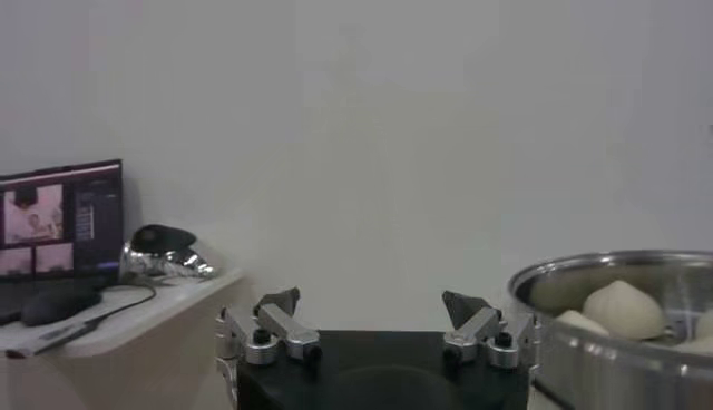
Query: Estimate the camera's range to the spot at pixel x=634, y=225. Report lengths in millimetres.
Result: 613 mm
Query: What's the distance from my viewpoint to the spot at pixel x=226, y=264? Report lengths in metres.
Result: 0.764 m
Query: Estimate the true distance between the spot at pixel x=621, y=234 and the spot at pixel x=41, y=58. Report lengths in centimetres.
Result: 123.6 cm
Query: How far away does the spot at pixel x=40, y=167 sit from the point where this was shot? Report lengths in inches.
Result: 33.2 in
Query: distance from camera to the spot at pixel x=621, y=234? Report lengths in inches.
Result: 24.3 in
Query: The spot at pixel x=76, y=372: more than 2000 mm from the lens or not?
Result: No
